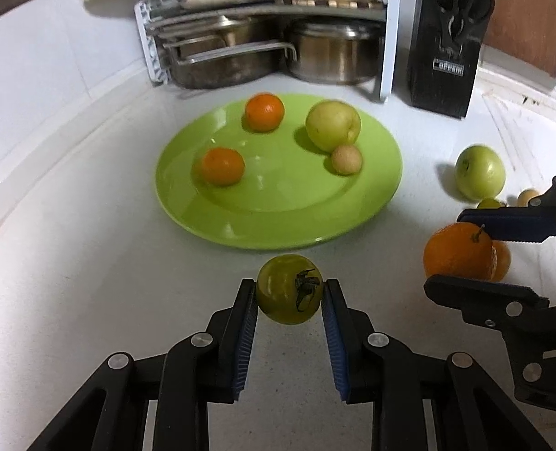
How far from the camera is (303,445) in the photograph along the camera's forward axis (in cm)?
11.2

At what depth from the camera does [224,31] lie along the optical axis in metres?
0.32

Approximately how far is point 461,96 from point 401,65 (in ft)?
0.60

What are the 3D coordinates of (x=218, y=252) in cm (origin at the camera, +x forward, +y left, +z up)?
(19.7, 4.2, -1.9)

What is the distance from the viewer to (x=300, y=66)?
37.2 cm

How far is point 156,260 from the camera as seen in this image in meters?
0.20

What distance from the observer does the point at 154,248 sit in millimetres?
203

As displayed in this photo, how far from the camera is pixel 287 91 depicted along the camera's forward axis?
36.8cm

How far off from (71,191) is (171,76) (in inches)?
11.16

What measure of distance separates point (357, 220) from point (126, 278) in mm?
171

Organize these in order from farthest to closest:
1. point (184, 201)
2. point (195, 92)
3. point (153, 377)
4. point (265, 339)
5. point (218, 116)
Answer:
point (195, 92) → point (218, 116) → point (184, 201) → point (265, 339) → point (153, 377)

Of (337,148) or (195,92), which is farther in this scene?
(195,92)

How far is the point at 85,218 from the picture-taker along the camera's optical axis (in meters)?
0.23

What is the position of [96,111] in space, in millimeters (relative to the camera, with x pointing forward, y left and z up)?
(350, 290, 176)

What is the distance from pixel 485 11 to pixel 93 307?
0.47 m

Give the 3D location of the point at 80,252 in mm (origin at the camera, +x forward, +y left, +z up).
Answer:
(204, 174, -26)

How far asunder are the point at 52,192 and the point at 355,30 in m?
0.45

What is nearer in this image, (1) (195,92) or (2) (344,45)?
(2) (344,45)

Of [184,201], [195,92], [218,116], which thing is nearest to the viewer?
[184,201]

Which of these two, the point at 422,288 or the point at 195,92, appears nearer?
the point at 422,288

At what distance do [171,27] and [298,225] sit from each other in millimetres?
359

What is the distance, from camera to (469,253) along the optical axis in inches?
4.26

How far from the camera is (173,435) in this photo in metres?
0.04
